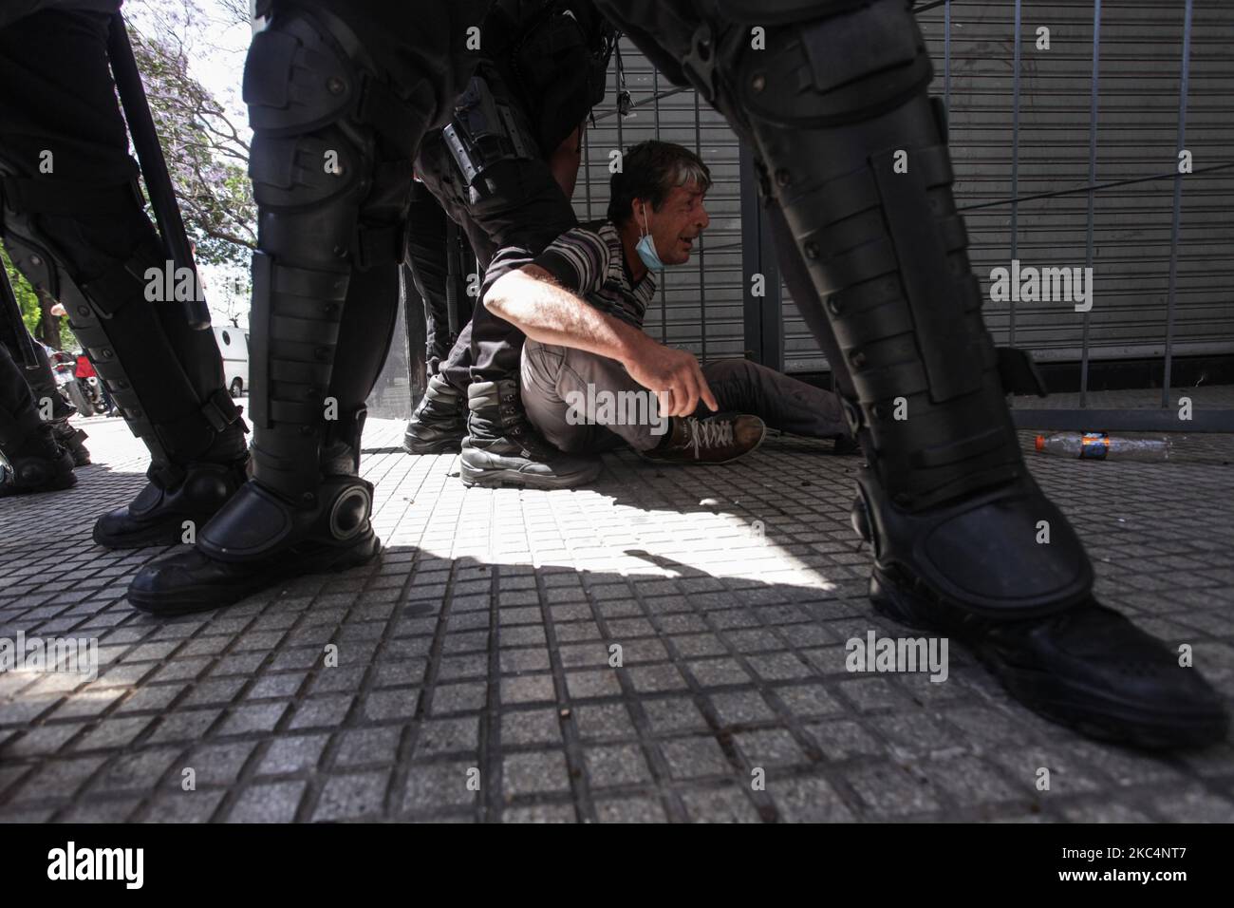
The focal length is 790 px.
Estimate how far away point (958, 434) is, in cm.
67.1
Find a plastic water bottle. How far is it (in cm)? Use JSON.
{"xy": [1103, 446], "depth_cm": 145.3}
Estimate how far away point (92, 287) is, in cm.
101.4
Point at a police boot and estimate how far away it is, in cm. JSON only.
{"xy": [270, 537], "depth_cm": 87.3}
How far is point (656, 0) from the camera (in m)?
0.728
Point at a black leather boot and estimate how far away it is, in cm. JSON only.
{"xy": [172, 505], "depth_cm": 108.9}
